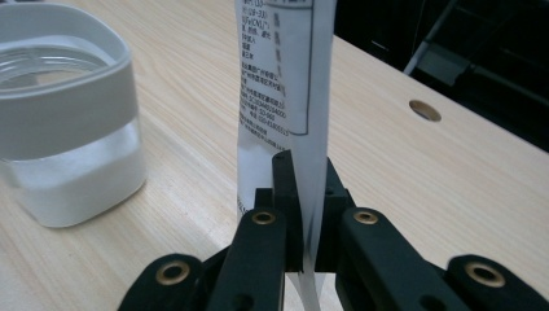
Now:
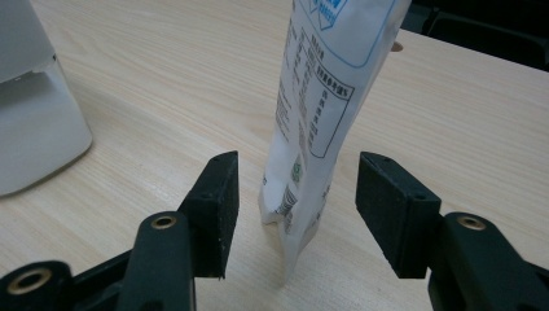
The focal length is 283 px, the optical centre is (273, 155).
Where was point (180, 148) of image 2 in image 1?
[224, 200]
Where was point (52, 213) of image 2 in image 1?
[103, 252]
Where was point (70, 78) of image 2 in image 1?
hidden
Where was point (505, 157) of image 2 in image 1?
[530, 266]
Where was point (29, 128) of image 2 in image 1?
[101, 174]
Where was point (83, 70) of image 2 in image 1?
[141, 94]
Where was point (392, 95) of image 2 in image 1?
[427, 173]
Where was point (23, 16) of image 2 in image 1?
[127, 85]
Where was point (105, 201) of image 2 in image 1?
[151, 248]
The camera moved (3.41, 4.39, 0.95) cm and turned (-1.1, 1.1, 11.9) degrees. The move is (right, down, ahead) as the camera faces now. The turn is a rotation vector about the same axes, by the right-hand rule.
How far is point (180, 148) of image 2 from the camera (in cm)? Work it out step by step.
Same point in image 1: (224, 200)
Lens distortion: small
Without the rotation = (224, 200) rotated by (1.1, -1.1, -11.9) degrees = (228, 204)
Disparity in y = 204 - 148 = 56 px
Pixels from centre = 204 - 155 = 49 px
Depth = (focal length * move down - pixels from centre * move ahead) / disparity = (283 * 4.39 - 49 * 0.95) / 56 = (1242.37 - 46.55) / 56 = 1195.82 / 56 = 21.4 cm
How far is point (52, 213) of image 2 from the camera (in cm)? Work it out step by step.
Same point in image 1: (103, 252)
Lens distortion: small
Without the rotation = (103, 252) rotated by (1.1, -1.1, -11.9) degrees = (120, 281)
Disparity in x = 120 - 52 = 68 px
Pixels from centre = 120 - 273 = -153 px
Depth = (focal length * move right - pixels from centre * move ahead) / disparity = (283 * 3.41 - (-153) * 0.95) / 68 = (965.03 - (-145.35)) / 68 = 1110.38 / 68 = 16.3 cm
